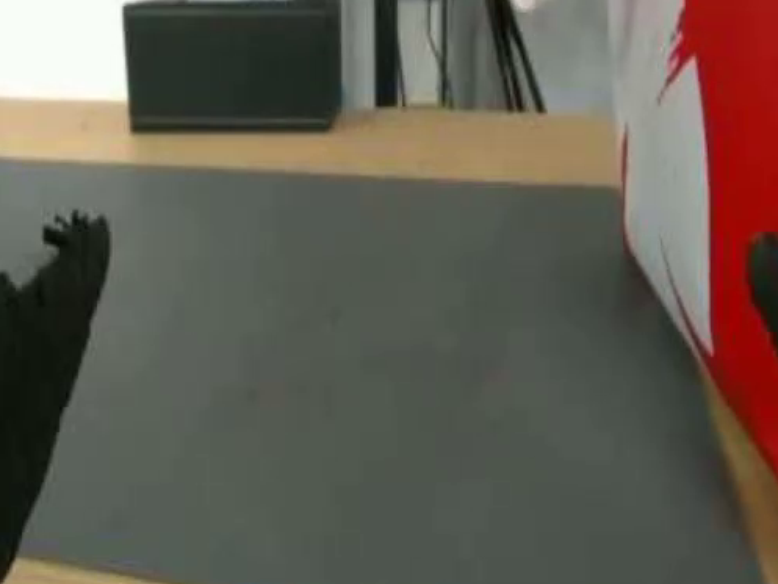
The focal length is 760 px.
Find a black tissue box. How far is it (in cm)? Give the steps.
Pixel: (212, 66)
Edge pixels: (128, 65), (341, 61)
Apparent size = sqrt((341 - 128)^2 + (65 - 61)^2) = 213 px
Real size: about 20.9 cm
Distance from the camera = focal length * real size / apparent size = 760 * 20.9 / 213 = 74.6 cm
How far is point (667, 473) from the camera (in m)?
0.28
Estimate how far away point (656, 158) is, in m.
0.31
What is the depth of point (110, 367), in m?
0.35
